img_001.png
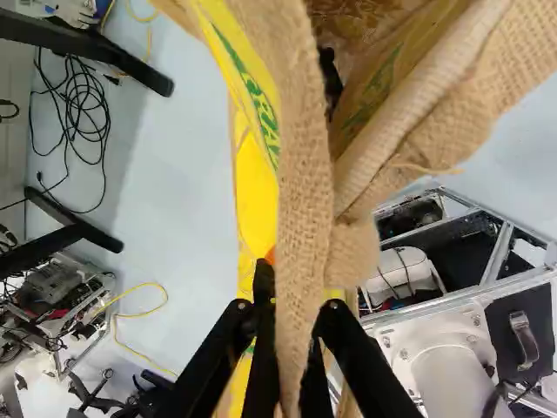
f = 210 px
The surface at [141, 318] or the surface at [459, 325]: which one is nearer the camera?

the surface at [459, 325]

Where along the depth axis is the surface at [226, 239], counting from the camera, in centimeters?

approximately 105.6 centimeters

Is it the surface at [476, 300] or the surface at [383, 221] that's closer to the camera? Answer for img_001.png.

the surface at [476, 300]

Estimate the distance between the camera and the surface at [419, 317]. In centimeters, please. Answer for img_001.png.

approximately 36.9 centimeters

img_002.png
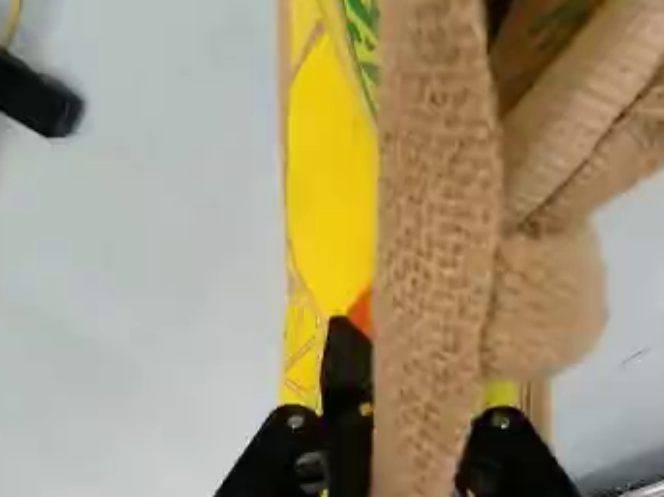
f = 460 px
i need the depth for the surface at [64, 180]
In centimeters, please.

approximately 70.6 centimeters

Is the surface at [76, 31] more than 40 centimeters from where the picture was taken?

yes

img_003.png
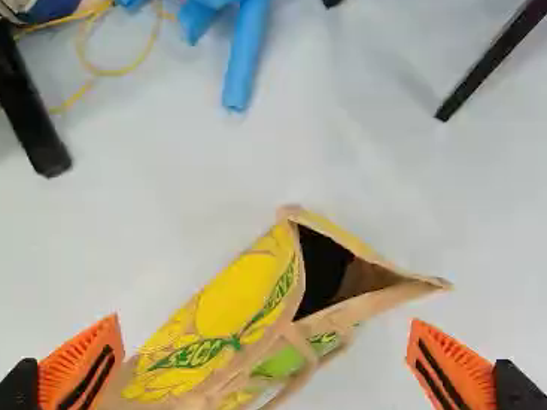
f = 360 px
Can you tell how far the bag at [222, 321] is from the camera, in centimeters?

approximately 53.8 centimeters

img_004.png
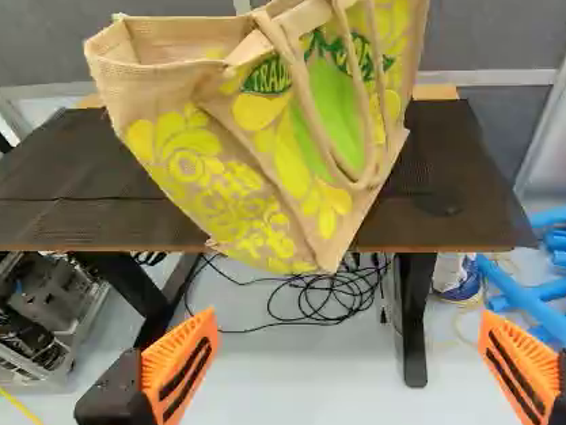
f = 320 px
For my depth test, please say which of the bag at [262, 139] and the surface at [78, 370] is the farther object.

the surface at [78, 370]

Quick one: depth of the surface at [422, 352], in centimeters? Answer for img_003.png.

approximately 15.9 centimeters

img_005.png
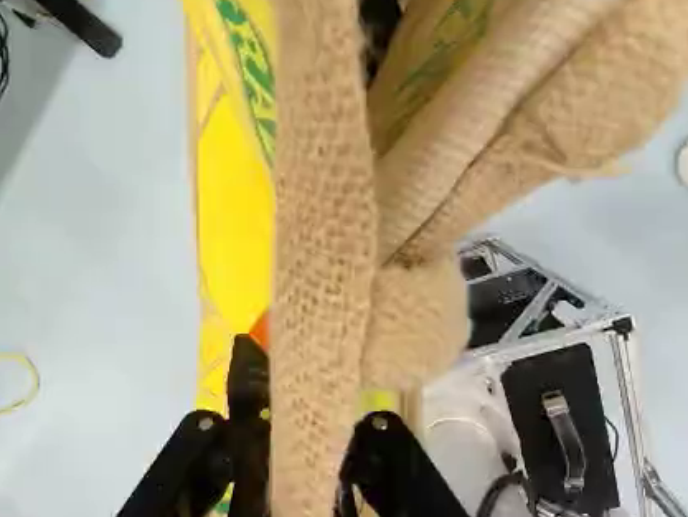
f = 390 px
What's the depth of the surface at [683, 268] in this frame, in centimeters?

approximately 117.7 centimeters

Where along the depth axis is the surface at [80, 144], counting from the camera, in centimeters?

approximately 101.6 centimeters

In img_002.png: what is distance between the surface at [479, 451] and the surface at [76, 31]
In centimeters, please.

approximately 73.0 centimeters

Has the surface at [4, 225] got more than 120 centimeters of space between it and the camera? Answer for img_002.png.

no

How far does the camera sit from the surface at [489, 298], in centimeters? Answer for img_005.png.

approximately 80.3 centimeters

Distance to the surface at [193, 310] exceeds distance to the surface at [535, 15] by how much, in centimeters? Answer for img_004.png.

approximately 51.7 centimeters

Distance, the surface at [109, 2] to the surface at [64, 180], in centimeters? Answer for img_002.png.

approximately 25.3 centimeters

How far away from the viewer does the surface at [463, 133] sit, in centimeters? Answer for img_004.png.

approximately 67.0 centimeters

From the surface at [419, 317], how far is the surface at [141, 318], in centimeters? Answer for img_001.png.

approximately 167.4 centimeters

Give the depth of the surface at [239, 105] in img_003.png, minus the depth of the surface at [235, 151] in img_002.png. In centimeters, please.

13.0 centimeters

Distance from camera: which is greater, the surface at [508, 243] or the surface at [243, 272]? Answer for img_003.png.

the surface at [508, 243]

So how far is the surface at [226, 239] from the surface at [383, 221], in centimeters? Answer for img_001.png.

approximately 73.3 centimeters

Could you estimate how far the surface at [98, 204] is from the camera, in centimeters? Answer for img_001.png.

approximately 107.4 centimeters

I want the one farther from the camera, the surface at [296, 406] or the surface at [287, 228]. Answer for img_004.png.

the surface at [296, 406]

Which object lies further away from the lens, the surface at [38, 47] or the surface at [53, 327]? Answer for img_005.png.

the surface at [53, 327]

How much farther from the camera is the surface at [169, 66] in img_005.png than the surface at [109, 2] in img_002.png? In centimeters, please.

34.6 centimeters

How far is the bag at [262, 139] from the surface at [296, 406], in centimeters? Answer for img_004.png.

approximately 83.2 centimeters

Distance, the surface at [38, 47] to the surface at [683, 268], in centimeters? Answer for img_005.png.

approximately 184.4 centimeters

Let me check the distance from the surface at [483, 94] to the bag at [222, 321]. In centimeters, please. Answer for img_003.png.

approximately 74.1 centimeters

